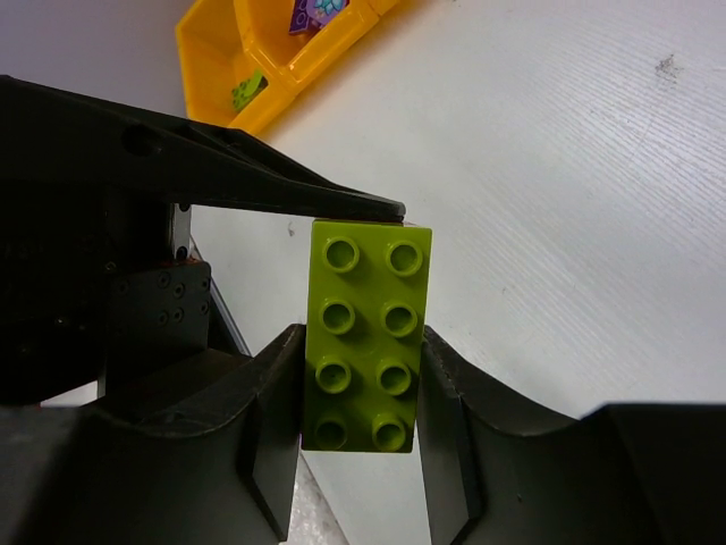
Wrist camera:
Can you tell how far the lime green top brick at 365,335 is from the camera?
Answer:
0.118 metres
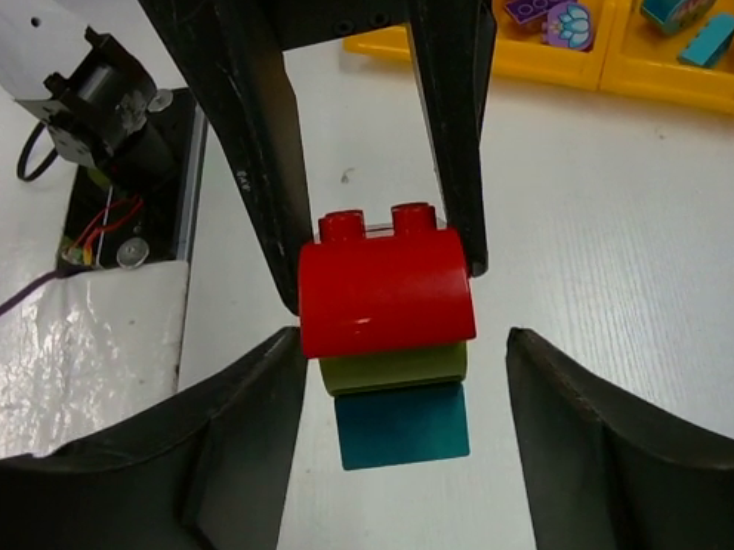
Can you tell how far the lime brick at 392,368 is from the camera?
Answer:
0.124 metres
